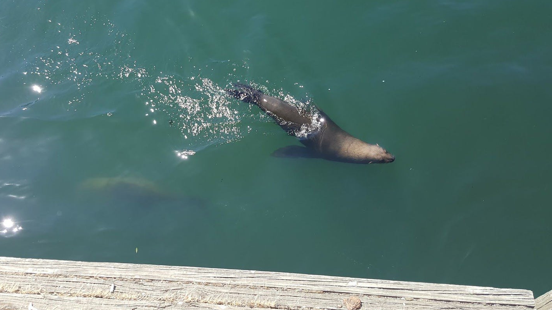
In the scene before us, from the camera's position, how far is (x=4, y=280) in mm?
3737

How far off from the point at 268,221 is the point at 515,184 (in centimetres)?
351

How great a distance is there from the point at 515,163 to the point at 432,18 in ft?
10.1

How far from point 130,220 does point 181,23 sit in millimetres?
3950

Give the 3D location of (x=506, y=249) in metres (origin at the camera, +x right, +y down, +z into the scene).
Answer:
(2.93, 1.21, 6.04)

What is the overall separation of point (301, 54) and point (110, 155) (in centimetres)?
366

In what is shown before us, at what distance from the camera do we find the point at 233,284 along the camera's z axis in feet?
12.6

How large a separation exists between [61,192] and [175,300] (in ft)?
11.5

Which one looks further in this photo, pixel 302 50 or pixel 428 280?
pixel 302 50

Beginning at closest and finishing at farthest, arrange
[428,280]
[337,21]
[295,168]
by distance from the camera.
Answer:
[428,280], [295,168], [337,21]

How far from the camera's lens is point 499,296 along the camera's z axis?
3974 mm

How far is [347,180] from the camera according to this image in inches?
269

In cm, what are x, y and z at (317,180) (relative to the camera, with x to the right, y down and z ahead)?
(61, 38, 678)

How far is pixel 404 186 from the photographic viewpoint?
6.66 m

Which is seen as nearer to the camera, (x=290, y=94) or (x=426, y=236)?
(x=426, y=236)

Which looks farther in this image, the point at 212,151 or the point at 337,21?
the point at 337,21

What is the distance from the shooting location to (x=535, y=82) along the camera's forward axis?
24.7 feet

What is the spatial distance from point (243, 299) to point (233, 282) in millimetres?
178

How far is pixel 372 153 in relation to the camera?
6.82m

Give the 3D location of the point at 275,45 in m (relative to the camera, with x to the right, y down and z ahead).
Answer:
(-0.02, -1.96, 7.99)

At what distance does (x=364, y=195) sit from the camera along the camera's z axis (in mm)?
6631

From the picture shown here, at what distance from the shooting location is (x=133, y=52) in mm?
7787

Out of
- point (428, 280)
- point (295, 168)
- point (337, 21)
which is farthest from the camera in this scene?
point (337, 21)
